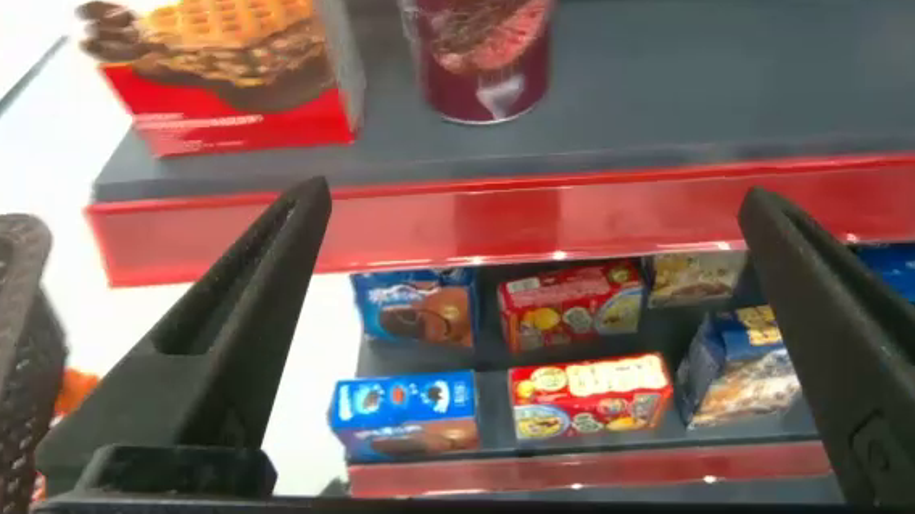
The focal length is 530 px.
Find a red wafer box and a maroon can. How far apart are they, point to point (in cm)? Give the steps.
Red wafer box: at (235, 45), depth ≈ 18.6 cm
Maroon can: at (479, 23), depth ≈ 19.5 cm
Gap in the image plane ≈ 8.7 cm
Depth gap = 19.5 - 18.6 = 0.9 cm
Straight-line distance = sqrt(gap in the image plane^2 + depth gap^2) = sqrt(8.7^2 + 0.9^2) = 8.7 cm
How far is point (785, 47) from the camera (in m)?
0.27
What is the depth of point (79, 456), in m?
0.06
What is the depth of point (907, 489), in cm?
7.3
